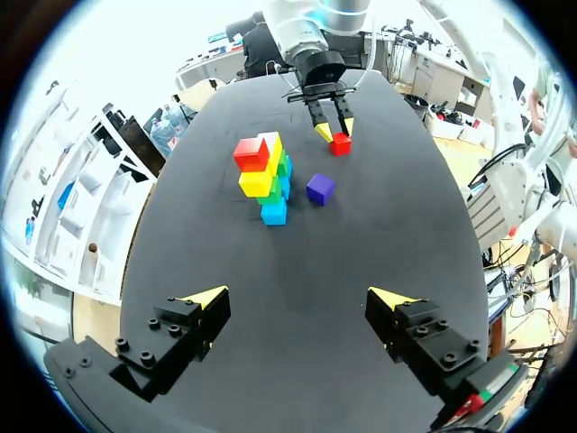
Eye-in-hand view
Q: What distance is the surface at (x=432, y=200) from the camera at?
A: Approx. 0.266 m
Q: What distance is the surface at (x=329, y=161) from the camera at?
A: Approx. 0.329 m
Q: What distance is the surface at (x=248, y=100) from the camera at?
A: Approx. 0.502 m
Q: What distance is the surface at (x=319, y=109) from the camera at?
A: Approx. 0.298 m
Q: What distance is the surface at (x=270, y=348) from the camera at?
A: Approx. 0.199 m
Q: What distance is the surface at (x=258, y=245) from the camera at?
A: Approx. 0.270 m
